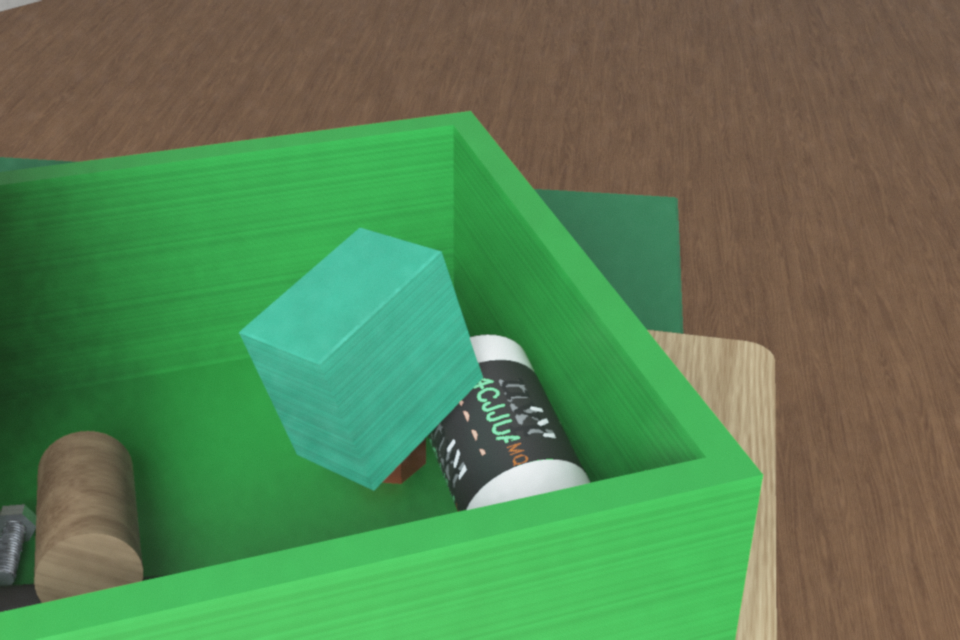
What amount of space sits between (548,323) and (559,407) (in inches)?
1.46

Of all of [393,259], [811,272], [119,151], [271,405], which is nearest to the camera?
[393,259]

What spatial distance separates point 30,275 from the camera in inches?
23.84

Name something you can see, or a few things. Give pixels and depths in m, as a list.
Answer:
- box (365,355): 0.453 m
- bolt (13,538): 0.537 m

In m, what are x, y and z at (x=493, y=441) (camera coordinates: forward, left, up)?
(0.489, -0.005, -0.046)

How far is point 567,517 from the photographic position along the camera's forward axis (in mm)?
396

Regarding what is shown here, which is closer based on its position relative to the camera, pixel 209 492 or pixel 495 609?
pixel 495 609

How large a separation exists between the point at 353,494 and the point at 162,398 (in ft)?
0.406

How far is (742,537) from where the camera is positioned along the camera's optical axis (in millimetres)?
427

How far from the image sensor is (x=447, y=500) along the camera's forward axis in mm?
577

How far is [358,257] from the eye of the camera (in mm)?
479

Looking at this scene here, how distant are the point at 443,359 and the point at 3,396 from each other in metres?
0.268

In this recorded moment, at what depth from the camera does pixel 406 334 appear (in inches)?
18.37

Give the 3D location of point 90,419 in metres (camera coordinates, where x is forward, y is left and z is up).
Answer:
(0.624, 0.190, -0.049)

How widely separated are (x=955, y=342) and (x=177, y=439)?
5.975ft

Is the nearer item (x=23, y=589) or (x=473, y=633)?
(x=473, y=633)

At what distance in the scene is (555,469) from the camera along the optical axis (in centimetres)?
47.9

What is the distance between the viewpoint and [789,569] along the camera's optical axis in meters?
1.708
